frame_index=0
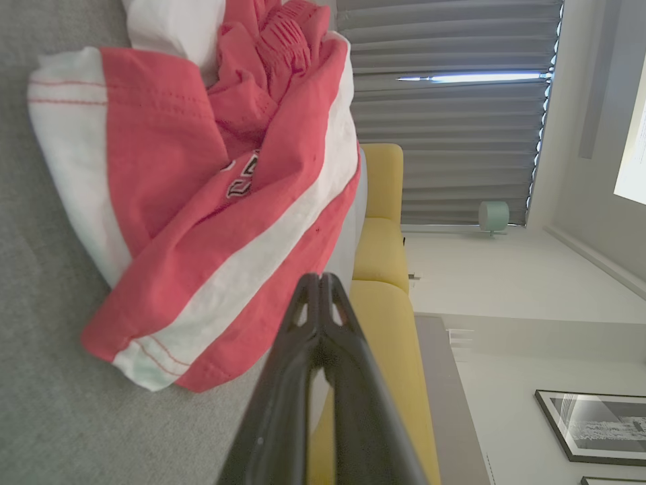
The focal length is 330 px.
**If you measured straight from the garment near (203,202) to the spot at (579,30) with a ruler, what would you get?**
4.08m.

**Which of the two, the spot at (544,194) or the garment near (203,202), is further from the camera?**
The spot at (544,194).

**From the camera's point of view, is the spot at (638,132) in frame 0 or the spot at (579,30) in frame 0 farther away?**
The spot at (579,30) in frame 0.

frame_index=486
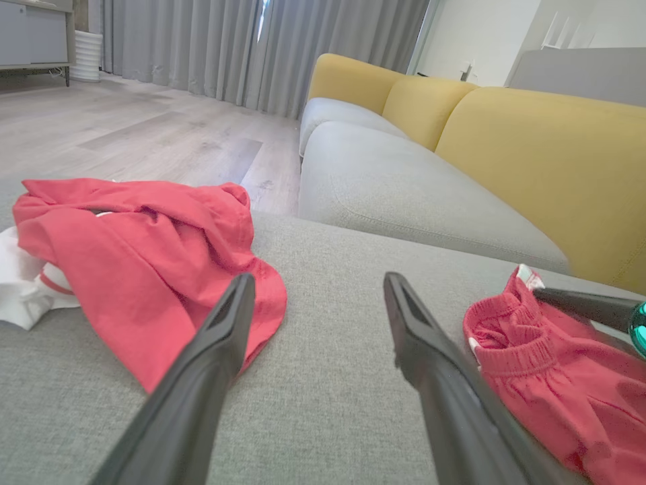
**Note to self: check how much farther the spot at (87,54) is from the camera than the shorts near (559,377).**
2.28m.

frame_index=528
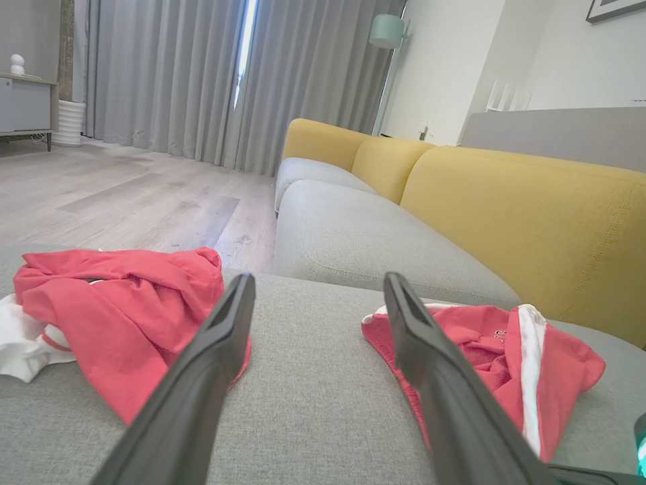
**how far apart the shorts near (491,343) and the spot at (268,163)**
3.52m.

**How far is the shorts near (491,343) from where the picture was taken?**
0.35m.

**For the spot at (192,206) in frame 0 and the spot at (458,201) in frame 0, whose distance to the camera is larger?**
The spot at (458,201) in frame 0.

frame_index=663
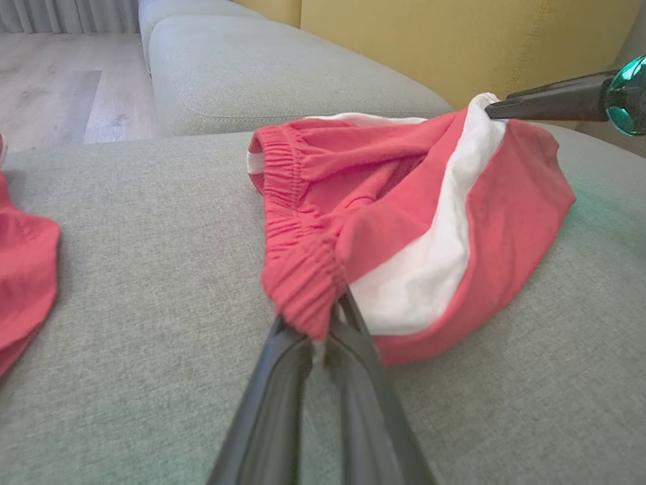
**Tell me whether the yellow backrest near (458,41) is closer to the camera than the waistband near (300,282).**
No.

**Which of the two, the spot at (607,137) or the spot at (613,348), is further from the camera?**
The spot at (607,137).

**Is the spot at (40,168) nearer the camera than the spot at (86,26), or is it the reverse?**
The spot at (40,168).

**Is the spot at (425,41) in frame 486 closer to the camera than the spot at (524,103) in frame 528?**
No.

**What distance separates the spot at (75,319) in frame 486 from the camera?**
0.19m.

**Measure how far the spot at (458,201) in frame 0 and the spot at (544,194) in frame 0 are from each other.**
0.84m.

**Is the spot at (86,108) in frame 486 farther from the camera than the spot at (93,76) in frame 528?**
No.

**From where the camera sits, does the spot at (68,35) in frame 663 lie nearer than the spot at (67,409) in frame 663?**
No.

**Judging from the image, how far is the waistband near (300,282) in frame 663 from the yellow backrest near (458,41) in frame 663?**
0.82m.

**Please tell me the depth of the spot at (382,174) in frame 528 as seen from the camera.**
2.07m.

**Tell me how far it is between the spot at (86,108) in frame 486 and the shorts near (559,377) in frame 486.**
2.52m.

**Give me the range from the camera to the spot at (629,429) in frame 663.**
0.13m.

